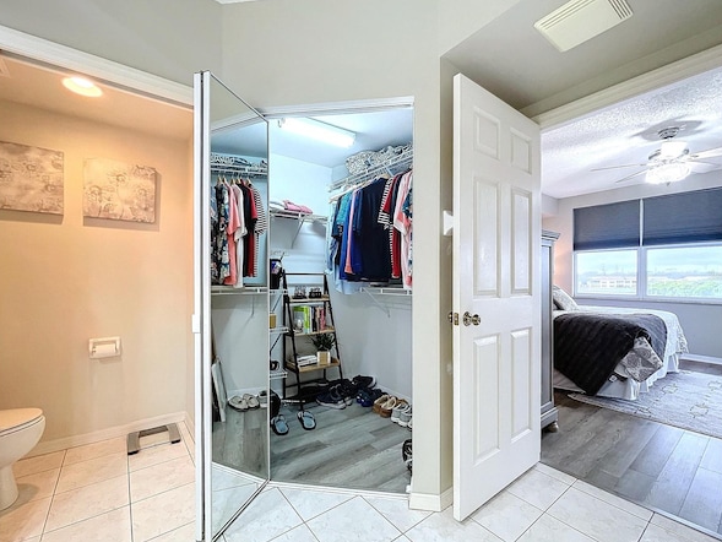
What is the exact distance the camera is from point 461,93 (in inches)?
60.0

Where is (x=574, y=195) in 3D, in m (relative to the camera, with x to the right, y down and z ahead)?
(3.88, -1.37, 5.88)

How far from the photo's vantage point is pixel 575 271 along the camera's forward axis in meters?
6.00

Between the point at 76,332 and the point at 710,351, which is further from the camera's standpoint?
the point at 710,351

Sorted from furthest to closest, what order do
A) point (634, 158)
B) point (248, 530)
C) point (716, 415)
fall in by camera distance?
point (634, 158) > point (716, 415) > point (248, 530)

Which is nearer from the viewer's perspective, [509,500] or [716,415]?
[509,500]

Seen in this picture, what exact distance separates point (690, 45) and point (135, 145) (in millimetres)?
3459

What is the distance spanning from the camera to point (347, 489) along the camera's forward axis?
69.7 inches

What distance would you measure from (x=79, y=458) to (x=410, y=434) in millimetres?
2240

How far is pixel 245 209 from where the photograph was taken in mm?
1952

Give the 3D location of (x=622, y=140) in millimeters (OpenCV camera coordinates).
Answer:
(2823, -1410, 3499)

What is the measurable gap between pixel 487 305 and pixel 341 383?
1.98 metres

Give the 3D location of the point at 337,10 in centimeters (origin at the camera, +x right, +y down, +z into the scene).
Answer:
(-13, -141, 177)

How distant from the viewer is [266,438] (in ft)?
6.31

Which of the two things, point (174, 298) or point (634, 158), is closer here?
point (174, 298)

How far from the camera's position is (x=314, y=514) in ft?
5.22

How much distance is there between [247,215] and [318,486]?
63.7 inches

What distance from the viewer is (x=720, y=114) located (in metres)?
2.95

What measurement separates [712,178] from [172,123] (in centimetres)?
658

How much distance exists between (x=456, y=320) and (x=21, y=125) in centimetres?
298

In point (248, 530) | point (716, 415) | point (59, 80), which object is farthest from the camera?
point (716, 415)

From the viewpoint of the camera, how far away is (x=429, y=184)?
1656mm

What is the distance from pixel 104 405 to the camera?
2388 mm
